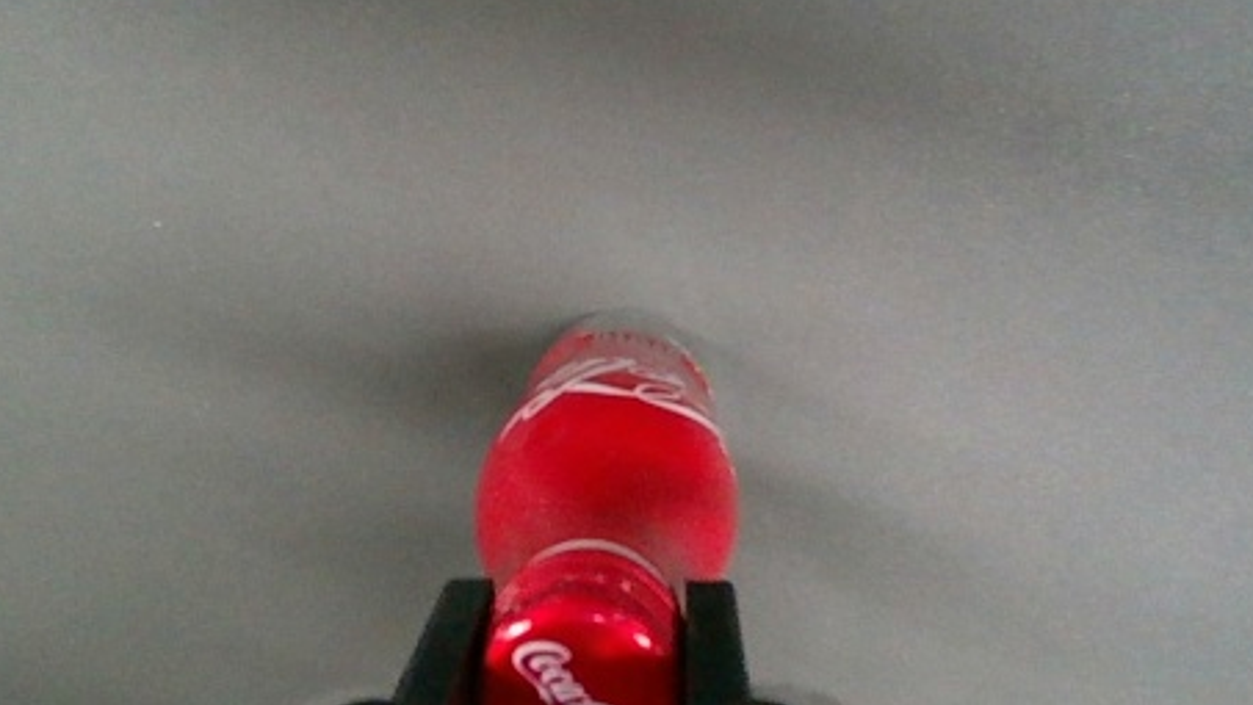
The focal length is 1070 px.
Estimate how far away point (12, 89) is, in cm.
30.6
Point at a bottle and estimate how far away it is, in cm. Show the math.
Position in the image: (607, 501)
Edges: (482, 555), (728, 555)
Apparent size = 728 - 482 = 246 px
Real size ~ 4.3 cm
Distance = focal length * real size / apparent size = 1070 * 4.3 / 246 = 18.7 cm
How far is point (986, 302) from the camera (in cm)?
30.4
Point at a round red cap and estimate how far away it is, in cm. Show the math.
Position in the image: (582, 687)
Edges: (485, 669), (679, 669)
Apparent size = 679 - 485 = 194 px
Real size ~ 2.4 cm
Distance = focal length * real size / apparent size = 1070 * 2.4 / 194 = 13.2 cm
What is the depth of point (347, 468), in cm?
31.3
